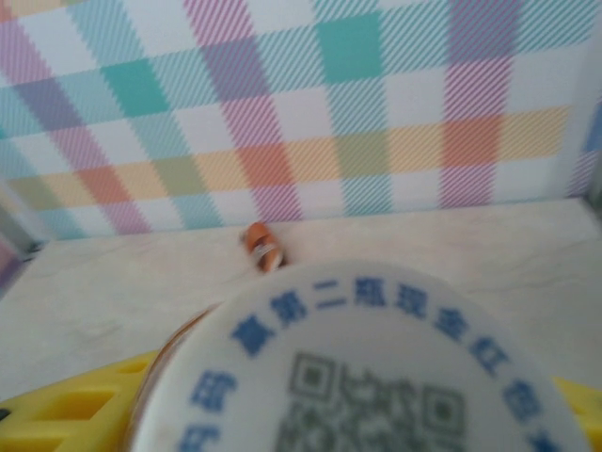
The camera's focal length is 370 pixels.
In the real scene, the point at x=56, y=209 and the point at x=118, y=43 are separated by 44.1 cm, point to point.
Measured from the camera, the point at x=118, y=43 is 55.2 cm away.
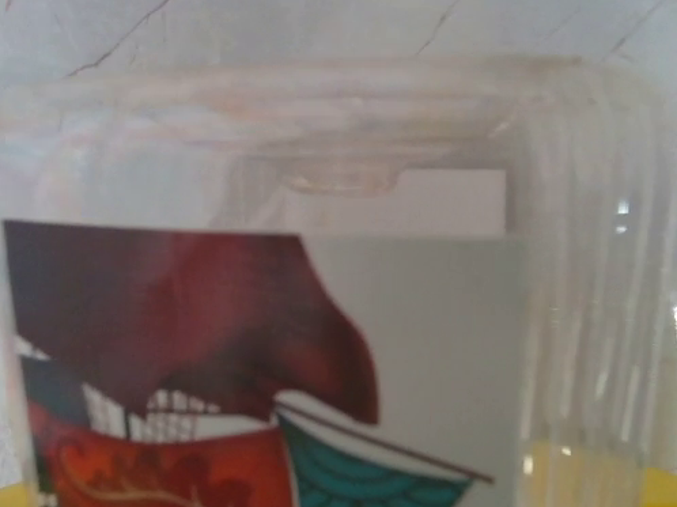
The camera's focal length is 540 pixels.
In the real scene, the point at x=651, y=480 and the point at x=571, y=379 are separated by 1.7 cm, point to point.
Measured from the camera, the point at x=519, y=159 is 8.2 cm away.
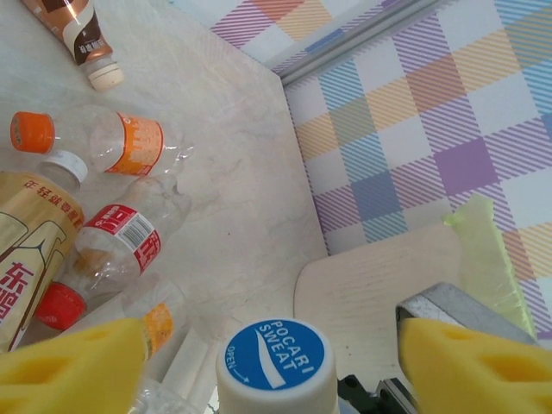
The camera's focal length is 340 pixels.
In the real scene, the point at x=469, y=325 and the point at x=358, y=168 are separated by 64.6 cm, point to point.
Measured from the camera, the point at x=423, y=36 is 66.6 cm away.
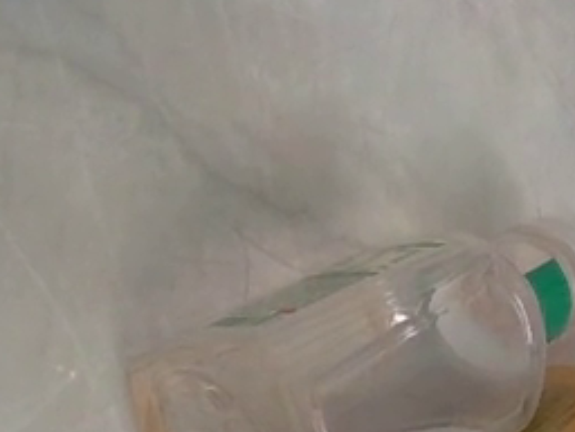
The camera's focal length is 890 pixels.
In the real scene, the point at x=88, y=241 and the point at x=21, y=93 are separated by 3.8 cm, point to point.
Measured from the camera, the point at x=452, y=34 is 32.3 cm away.
